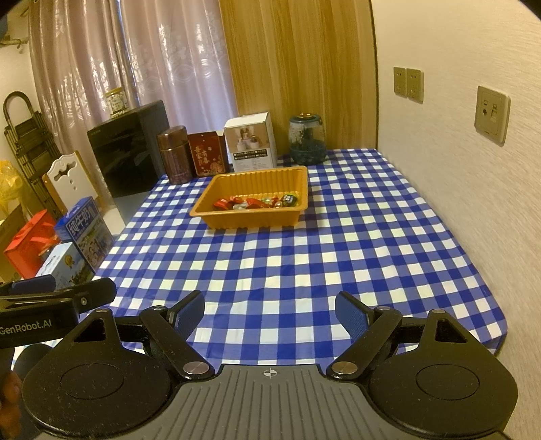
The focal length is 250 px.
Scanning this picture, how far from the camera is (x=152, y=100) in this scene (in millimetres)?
1521

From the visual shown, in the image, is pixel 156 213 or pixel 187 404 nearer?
pixel 187 404

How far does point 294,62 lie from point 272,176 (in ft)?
1.386

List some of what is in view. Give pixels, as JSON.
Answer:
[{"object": "snacks", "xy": [257, 202]}]

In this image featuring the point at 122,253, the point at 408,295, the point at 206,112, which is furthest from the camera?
the point at 206,112

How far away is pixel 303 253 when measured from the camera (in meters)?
0.515

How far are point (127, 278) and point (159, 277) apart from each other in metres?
0.091

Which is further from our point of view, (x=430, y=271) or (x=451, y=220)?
(x=451, y=220)

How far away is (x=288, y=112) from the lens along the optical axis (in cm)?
82.7

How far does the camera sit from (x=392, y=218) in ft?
1.829

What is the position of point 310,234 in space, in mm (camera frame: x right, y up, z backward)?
(88, 0, -557)

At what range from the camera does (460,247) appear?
1.441 ft

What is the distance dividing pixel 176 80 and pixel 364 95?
1315 millimetres

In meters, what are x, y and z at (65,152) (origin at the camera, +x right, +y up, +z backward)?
(-1.905, 0.750, -1.673)

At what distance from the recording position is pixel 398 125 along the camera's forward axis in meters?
0.679

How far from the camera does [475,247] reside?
396 mm

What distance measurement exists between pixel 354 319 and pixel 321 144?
779mm

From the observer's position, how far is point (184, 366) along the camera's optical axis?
0.185ft
